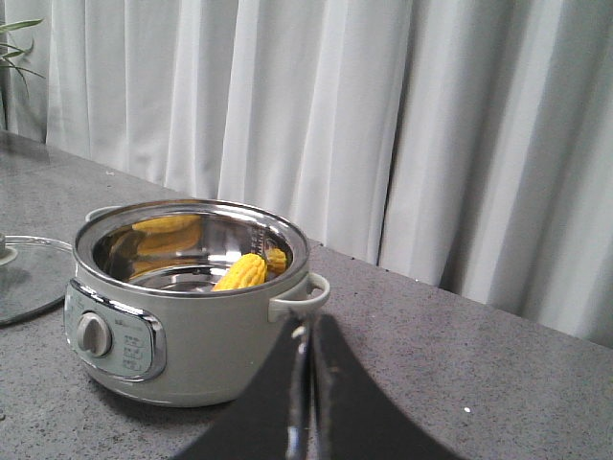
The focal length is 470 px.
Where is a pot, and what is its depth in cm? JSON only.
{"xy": [165, 340], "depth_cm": 39.9}
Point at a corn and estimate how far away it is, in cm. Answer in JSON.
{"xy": [247, 272], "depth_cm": 53.1}
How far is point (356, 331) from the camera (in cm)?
61.0
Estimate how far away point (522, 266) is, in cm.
71.8
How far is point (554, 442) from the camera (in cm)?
46.6
